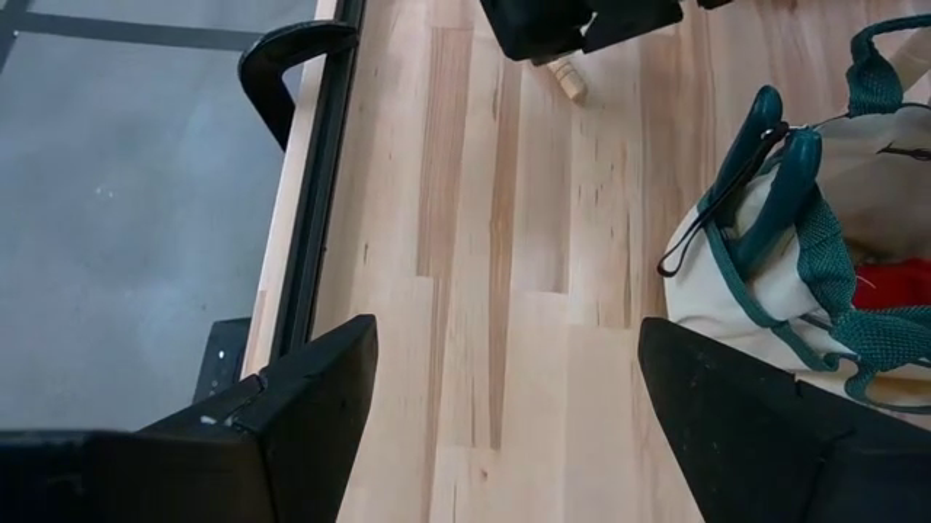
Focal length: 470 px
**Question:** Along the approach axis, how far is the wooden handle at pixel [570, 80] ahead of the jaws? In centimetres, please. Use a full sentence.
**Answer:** To be level with the wooden handle at pixel [570, 80], the gripper must still advance 32.0 cm.

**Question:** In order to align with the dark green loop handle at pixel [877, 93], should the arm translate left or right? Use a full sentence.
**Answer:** For alignment with the dark green loop handle at pixel [877, 93], the direction of travel is right.

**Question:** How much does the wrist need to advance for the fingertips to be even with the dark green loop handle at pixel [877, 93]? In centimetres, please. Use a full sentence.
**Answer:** Along the gripper's pointing direction, the dark green loop handle at pixel [877, 93] lies ahead of the fingertips by 14.0 cm.

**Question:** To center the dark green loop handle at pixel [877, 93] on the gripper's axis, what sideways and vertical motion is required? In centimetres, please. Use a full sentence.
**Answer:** In the gripper's own frame, pointing the fingers straight at the dark green loop handle at pixel [877, 93] calls for a shift of 18.4 cm right and 5.7 cm up.

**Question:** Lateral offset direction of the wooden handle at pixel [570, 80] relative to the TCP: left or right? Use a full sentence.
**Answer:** Relative to the end effector, the wooden handle at pixel [570, 80] falls on the right.

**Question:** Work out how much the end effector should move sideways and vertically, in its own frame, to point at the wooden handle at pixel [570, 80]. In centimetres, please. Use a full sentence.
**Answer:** To center the wooden handle at pixel [570, 80] on the tool axis, the gripper moves 7.3 cm right and 6.7 cm up.

